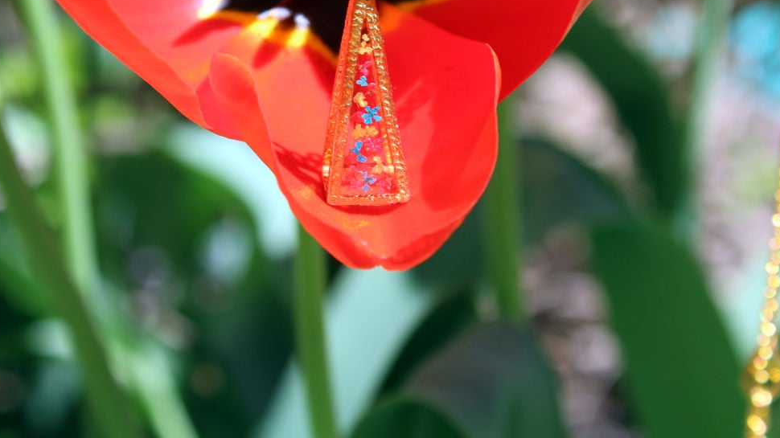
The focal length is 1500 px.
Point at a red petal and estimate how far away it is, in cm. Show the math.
Location: (426, 134)
Opposite edges: (218, 100), (492, 163)
Size in the image = sqrt((492 - 218)^2 + (163 - 100)^2) = 281 px
True size: about 3.2 cm
Depth = focal length * true size / size in the image = 1500 * 3.2 / 281 = 17.1 cm
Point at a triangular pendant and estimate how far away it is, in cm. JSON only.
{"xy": [363, 108], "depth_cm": 17.6}
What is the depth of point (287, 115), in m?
0.180
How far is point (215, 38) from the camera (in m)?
0.189
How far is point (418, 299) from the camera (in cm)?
26.5
